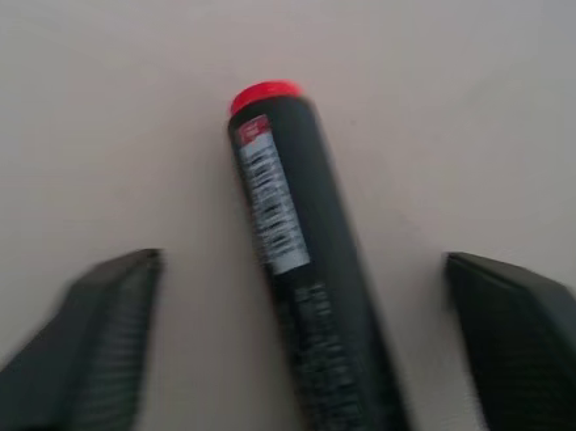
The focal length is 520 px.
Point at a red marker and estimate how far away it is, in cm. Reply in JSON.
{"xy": [301, 305], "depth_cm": 8.4}
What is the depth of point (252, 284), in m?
0.100
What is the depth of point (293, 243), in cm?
8.7
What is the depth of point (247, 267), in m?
0.101
